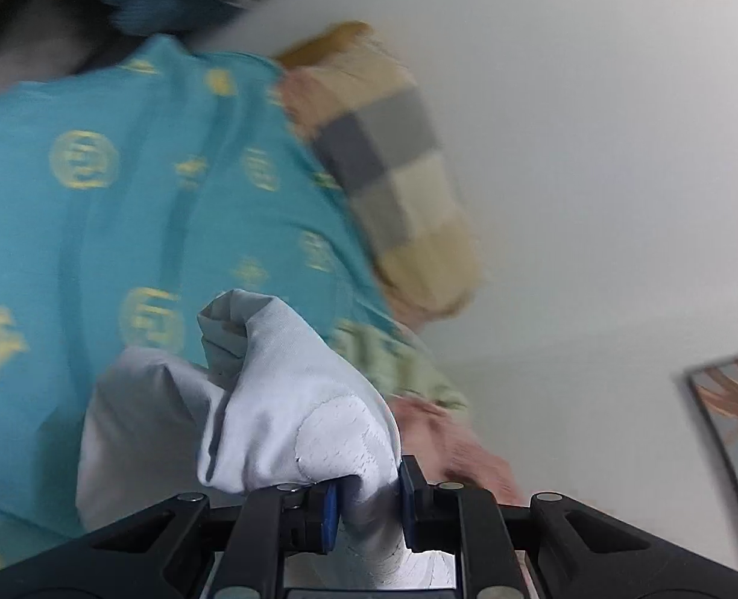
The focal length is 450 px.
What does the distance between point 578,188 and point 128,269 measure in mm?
1169

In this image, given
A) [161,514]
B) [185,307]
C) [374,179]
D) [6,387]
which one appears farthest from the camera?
[374,179]

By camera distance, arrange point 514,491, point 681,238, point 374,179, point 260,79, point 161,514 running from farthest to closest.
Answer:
point 681,238 → point 374,179 → point 260,79 → point 514,491 → point 161,514

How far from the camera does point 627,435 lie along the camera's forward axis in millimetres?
989

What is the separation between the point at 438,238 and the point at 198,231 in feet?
2.258

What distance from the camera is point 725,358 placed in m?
1.019

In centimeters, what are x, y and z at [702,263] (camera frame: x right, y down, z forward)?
(109.3, -16.1, 118.9)

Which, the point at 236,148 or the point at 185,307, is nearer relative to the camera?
the point at 185,307

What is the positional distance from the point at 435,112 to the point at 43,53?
3.317 feet

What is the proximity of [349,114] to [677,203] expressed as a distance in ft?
3.284

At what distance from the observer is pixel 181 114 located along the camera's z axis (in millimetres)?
535

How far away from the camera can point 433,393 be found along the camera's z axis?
883mm

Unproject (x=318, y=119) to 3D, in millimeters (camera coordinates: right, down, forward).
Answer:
(-103, -378, 881)

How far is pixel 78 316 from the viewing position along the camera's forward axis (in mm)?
329

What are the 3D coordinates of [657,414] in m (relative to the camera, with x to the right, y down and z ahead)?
(0.773, 0.281, 0.996)

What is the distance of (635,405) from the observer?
105.8 centimetres

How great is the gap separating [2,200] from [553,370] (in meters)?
1.417

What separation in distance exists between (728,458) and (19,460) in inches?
48.45

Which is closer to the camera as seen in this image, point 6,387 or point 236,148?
point 6,387

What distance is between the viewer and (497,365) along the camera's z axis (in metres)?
1.474

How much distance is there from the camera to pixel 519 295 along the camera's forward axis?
1357 millimetres

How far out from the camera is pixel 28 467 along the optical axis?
9.23 inches

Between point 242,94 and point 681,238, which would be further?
point 681,238
